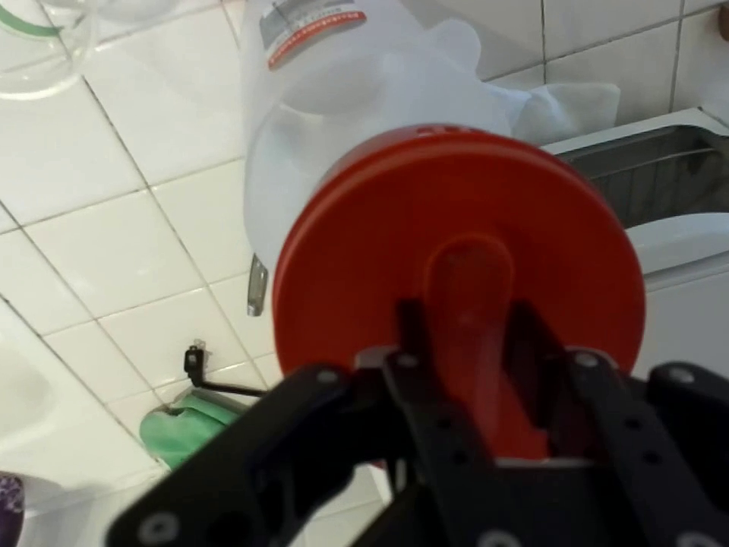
Question: Can you tell how far the point at (264, 376) is from the camera?
Answer: 24.3 inches

Question: The point at (83, 153) is it farther from camera than the point at (493, 150)? Write 1 for yes and 0 for no.
Answer: 1

Question: camera to the point at (525, 161) distance pls
Answer: 6.0 inches

Question: Tell me if the point at (5, 203) is beyond 8.6 inches from the camera. Write 1 for yes and 0 for no.
Answer: 1

Question: the depth at the point at (477, 292)?
Answer: 6.4 inches

Question: Estimate how far from the lens the point at (669, 507) is.
Answer: 3.0 inches

